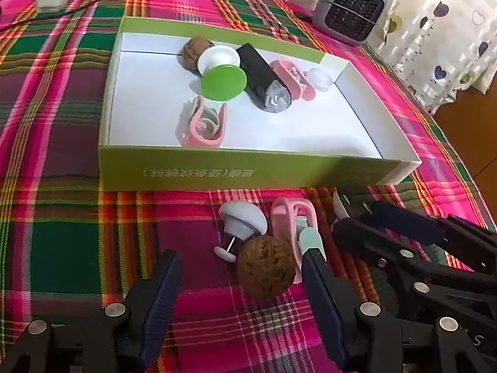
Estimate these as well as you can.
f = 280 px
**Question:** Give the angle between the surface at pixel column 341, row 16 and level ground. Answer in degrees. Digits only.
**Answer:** 86

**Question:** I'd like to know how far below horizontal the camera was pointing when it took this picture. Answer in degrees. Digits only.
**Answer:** 50

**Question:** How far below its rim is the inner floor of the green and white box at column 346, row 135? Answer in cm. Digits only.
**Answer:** 3

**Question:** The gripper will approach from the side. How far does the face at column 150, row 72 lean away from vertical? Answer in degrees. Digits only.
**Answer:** 88

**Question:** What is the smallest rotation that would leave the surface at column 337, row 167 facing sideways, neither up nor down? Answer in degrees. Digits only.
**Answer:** 1

